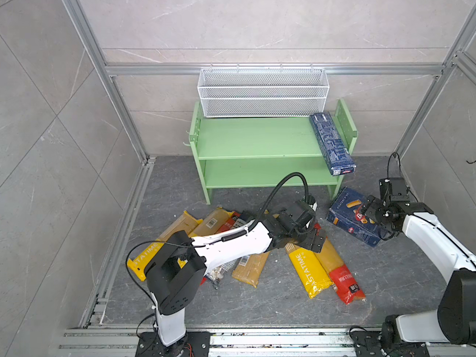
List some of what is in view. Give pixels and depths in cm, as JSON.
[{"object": "white wire mesh basket", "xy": [218, 97], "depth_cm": 101.9}]
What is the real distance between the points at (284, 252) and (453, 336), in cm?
54.0
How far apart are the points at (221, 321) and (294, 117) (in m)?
0.709
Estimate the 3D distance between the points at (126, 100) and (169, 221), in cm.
50.7
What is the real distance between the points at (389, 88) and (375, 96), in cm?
5.3
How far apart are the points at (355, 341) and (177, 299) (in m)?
0.564
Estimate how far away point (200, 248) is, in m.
0.488
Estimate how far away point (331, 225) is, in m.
0.999
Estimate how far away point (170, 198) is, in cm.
107.7
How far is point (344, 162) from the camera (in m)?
0.777
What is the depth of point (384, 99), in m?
1.043
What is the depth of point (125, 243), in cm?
96.7
